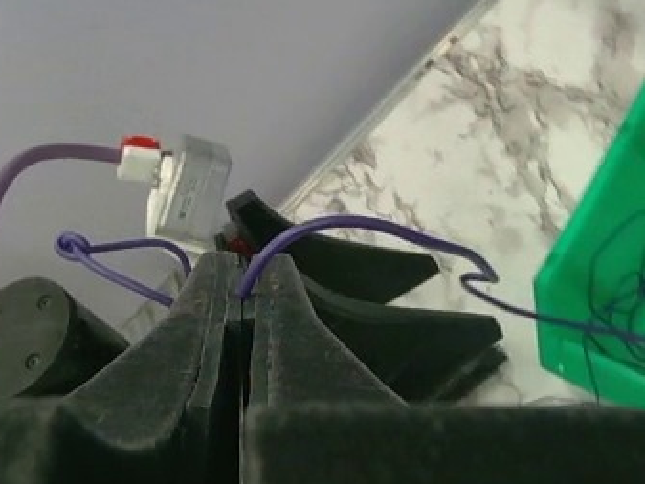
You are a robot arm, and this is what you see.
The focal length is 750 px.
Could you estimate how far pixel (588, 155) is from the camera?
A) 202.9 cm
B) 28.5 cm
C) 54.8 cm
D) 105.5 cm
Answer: C
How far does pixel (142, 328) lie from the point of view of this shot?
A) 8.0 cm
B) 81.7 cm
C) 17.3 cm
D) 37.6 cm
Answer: B
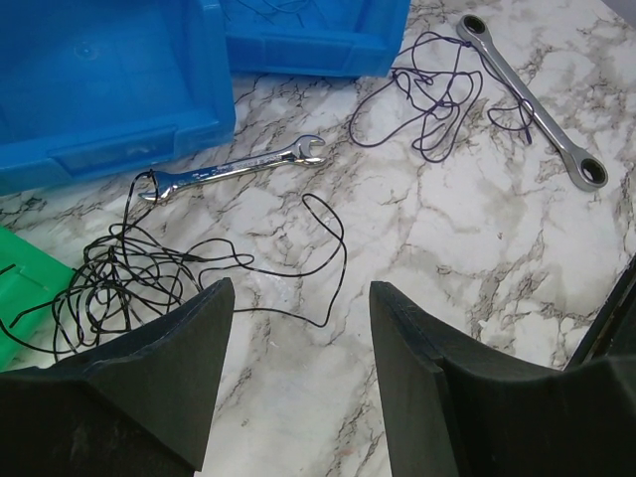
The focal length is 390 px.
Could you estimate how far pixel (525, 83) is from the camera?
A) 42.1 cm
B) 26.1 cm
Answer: A
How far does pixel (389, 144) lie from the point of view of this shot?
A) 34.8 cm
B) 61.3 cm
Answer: A
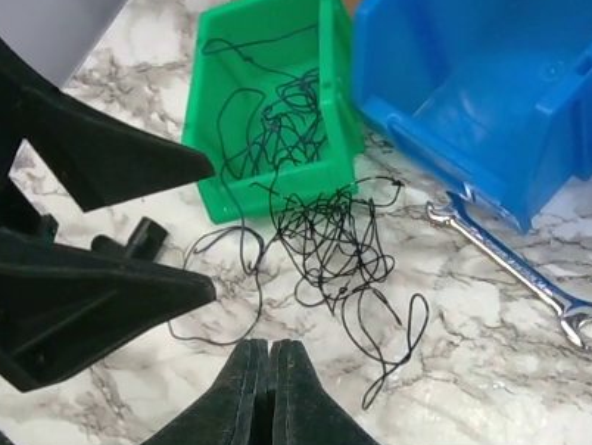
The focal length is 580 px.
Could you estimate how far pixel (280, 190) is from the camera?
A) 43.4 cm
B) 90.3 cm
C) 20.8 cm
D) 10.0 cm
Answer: A
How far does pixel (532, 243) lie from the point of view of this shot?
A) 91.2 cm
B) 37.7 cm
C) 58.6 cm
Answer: B
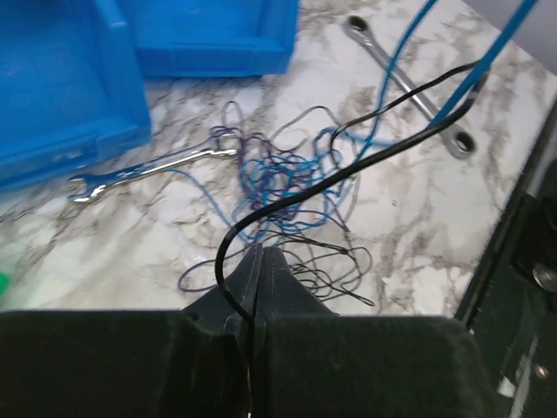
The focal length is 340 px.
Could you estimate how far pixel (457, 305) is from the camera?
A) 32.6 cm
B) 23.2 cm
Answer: A
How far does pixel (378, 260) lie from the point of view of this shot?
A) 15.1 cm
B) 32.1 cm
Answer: B
